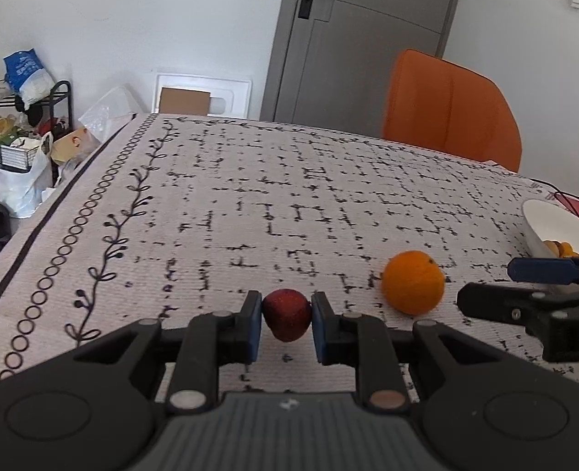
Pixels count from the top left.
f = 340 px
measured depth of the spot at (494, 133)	77 cm
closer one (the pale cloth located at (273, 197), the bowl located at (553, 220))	the pale cloth
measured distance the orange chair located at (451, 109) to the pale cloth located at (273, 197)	71 cm
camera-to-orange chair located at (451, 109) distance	76 cm
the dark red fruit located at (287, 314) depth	13 cm
